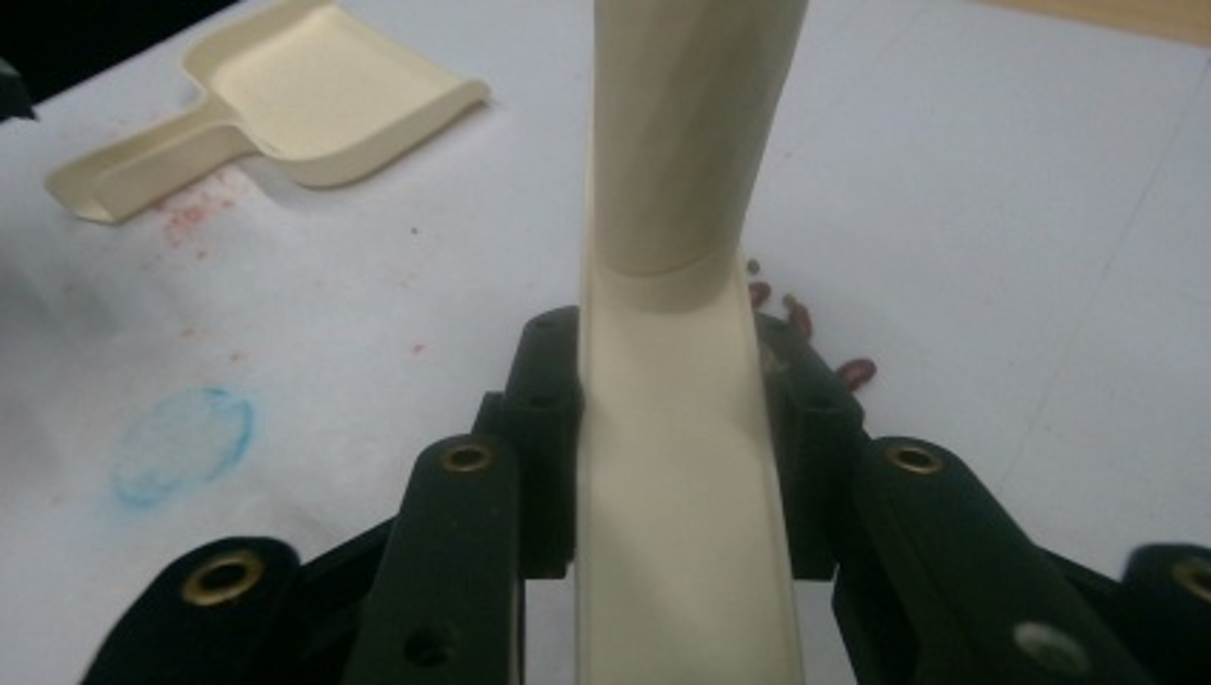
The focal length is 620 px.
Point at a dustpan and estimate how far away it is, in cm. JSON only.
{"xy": [327, 98], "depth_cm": 33.0}
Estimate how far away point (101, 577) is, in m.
0.188
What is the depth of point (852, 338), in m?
0.205
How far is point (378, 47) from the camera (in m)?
0.356
